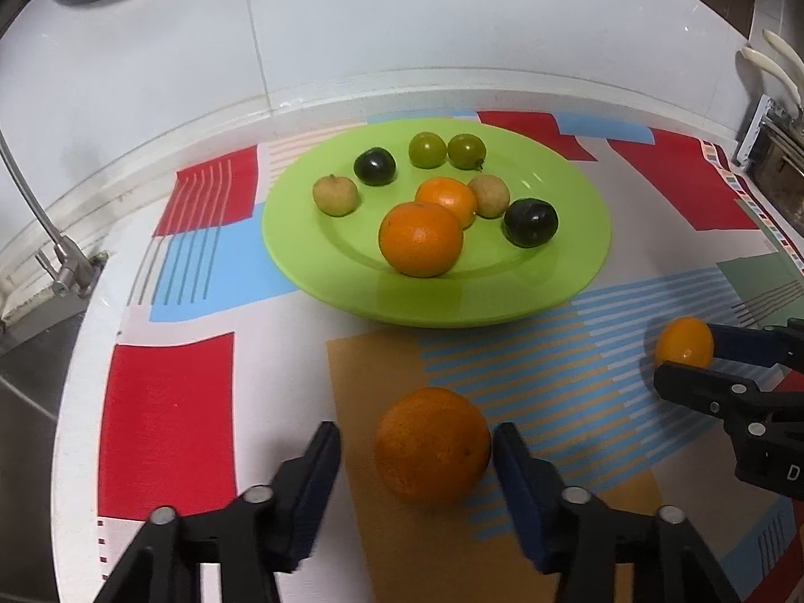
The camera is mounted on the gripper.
I'm about to grab the large orange. How wide is it? [cm]
Approximately 3.8 cm

How far away from the viewer does the green plate sit? [cm]
Approximately 16.5 cm

What's the distance to the large orange from the camera position? [cm]
Approximately 9.9 cm

